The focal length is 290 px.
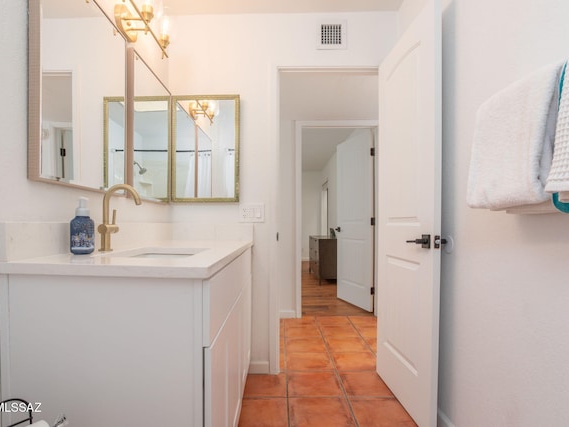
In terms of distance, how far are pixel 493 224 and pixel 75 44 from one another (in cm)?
167

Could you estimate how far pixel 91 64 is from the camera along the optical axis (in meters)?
1.12

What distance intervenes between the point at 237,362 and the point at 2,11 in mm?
1431

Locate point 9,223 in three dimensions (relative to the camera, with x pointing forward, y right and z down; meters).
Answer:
(0.76, -0.75, 0.03)

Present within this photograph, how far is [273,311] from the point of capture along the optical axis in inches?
75.7

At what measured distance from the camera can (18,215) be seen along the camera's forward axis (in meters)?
0.82

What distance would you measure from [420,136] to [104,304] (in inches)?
58.0

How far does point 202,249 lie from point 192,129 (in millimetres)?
952

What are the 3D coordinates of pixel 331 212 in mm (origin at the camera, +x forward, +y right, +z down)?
(6065, 972, -20)

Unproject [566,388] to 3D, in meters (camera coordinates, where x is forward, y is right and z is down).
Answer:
(0.84, 0.79, 0.49)

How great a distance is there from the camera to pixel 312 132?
14.8 ft

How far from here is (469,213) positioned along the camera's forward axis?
123 centimetres

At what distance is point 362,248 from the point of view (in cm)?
345

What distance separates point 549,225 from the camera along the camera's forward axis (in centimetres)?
89

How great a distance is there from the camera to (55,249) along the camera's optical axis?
0.93 metres

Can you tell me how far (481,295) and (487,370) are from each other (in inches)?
10.9

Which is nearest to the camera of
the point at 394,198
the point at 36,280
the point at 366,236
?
the point at 36,280

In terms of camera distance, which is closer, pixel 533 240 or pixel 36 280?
pixel 36 280

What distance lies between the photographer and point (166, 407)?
74 centimetres

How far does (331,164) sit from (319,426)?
5.06m

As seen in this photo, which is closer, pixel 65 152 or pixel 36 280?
pixel 36 280

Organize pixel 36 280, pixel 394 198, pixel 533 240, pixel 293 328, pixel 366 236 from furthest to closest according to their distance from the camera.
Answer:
pixel 366 236 > pixel 293 328 > pixel 394 198 > pixel 533 240 > pixel 36 280

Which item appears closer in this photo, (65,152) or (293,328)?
(65,152)
